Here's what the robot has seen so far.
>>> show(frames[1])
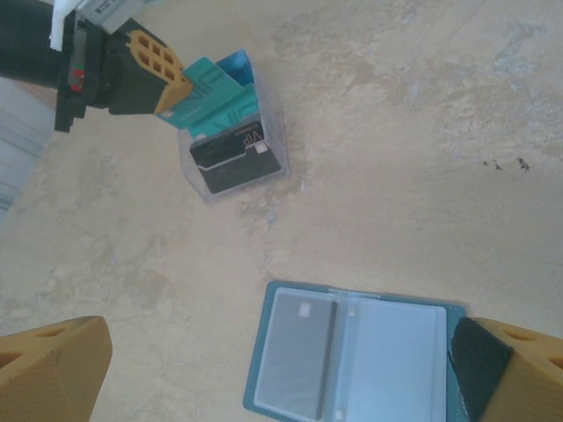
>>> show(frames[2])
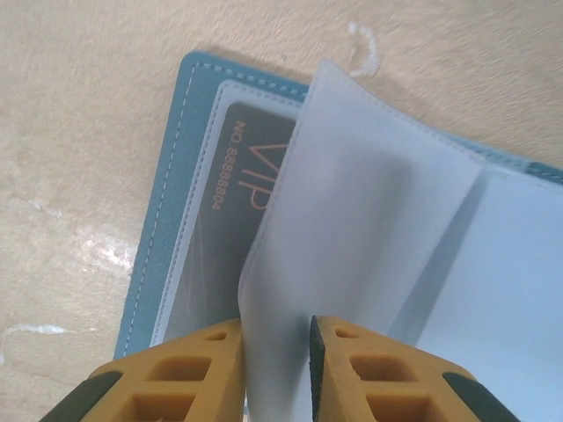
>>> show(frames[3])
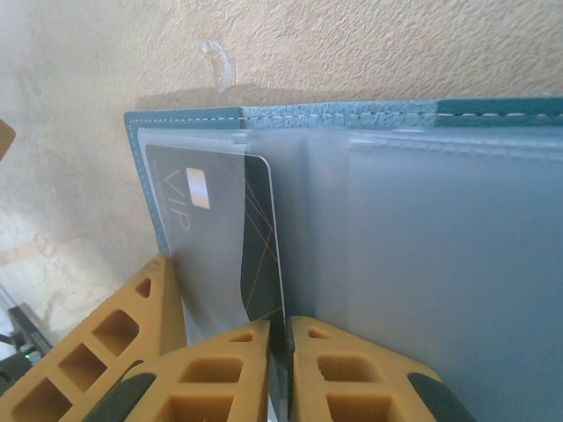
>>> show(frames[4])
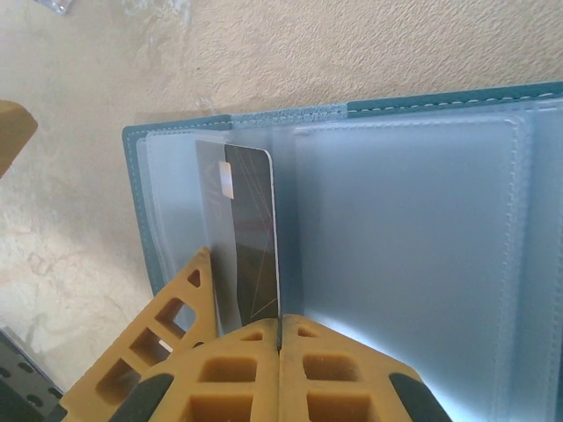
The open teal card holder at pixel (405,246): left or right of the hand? right
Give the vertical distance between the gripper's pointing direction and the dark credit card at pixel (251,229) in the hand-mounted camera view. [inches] up by 0.9 inches
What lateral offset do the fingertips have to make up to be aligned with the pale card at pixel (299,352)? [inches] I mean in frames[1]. right by 0.5 inches
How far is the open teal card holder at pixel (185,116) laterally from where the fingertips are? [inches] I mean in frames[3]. left by 1.1 inches
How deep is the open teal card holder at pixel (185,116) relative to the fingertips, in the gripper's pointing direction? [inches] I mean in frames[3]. 1.4 inches
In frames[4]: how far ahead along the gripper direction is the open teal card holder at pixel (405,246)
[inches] 0.2 inches
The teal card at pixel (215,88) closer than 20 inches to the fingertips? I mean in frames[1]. yes
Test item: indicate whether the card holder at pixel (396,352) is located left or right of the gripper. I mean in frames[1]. right
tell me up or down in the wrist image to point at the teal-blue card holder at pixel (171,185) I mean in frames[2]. up
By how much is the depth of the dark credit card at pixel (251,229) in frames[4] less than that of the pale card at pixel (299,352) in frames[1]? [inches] 6.9 inches
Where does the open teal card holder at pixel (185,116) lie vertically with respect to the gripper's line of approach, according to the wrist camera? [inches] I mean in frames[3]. up by 2.0 inches
